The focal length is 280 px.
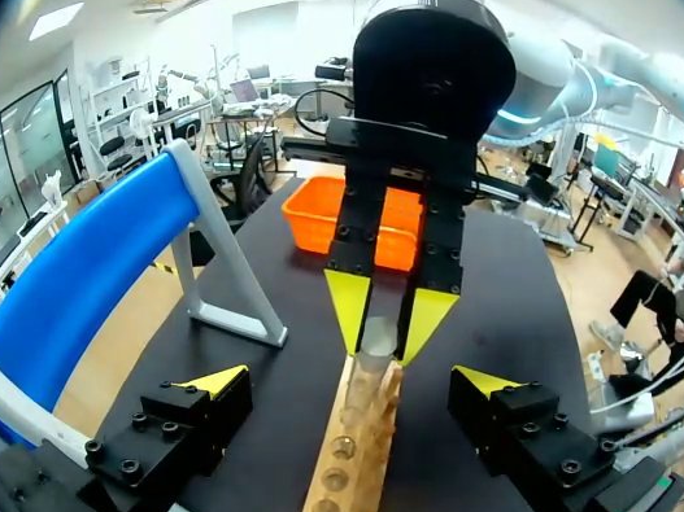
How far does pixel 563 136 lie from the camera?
61.30 inches

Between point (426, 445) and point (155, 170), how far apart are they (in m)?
0.387

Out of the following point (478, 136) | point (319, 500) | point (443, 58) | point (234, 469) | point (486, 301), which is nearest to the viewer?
point (443, 58)

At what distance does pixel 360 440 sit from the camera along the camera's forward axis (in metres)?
0.192

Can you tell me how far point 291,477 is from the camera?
222 mm

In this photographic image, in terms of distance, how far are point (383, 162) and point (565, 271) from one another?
87.94 inches

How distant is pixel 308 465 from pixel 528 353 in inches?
13.87

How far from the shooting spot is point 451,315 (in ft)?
1.303

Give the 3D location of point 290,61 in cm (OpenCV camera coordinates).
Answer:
(-103.9, -387.1, 439.7)

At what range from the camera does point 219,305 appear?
405 millimetres

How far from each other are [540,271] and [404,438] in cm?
45.3

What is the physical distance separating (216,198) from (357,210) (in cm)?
17.3

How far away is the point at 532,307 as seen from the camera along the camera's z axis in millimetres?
405

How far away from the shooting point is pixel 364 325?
12.1cm

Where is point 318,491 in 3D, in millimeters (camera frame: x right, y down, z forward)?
(-20, 183, 155)

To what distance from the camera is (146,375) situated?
29.7 cm

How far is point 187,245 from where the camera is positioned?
0.294 m

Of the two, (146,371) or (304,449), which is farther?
(146,371)

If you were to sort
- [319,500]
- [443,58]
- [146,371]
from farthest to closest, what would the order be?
1. [146,371]
2. [319,500]
3. [443,58]

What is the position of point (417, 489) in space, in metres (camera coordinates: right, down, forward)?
(0.080, 0.251, 0.209)

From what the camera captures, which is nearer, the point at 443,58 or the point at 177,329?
the point at 443,58

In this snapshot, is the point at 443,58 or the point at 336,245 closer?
the point at 443,58

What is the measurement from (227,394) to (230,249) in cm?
20.8
